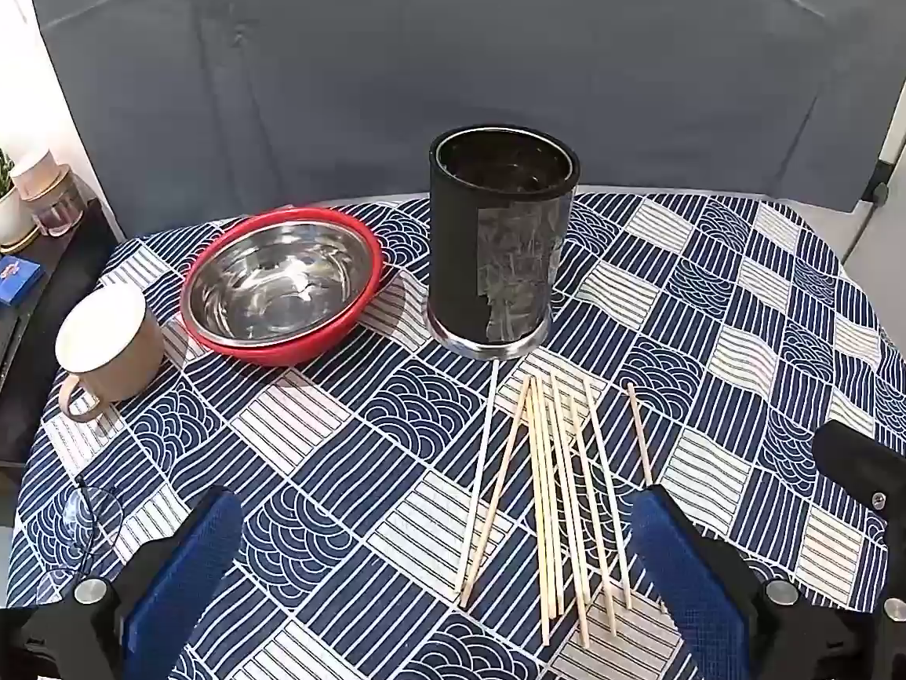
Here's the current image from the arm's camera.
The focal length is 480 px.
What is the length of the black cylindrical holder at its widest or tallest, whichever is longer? About 19.3 cm.
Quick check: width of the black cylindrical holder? About 9.6 cm.
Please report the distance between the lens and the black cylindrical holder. About 35.1 cm.
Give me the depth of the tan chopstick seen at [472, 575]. About 29.8 cm.
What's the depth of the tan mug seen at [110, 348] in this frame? About 33.4 cm.
